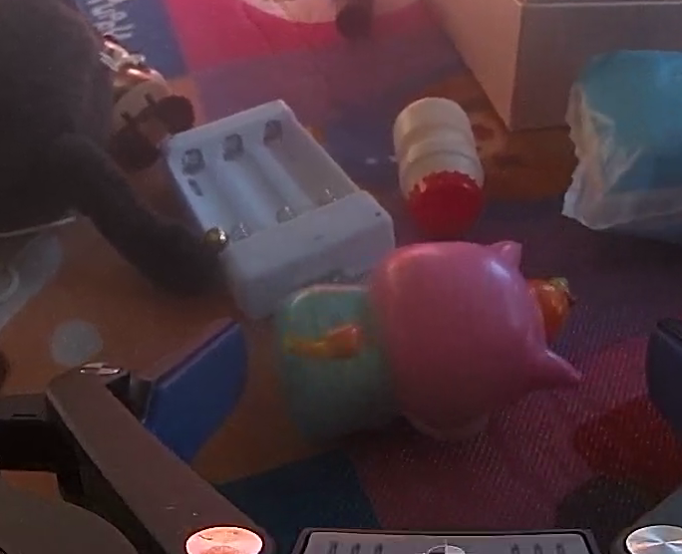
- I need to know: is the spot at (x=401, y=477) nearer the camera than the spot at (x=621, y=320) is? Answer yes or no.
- yes
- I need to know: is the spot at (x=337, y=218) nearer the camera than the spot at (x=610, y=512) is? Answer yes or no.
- no
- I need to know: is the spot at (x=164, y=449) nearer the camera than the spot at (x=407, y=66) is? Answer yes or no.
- yes
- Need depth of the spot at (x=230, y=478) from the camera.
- 0.171 m
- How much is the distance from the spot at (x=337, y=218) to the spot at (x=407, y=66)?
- 0.121 m
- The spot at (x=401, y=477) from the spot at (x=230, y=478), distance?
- 0.039 m
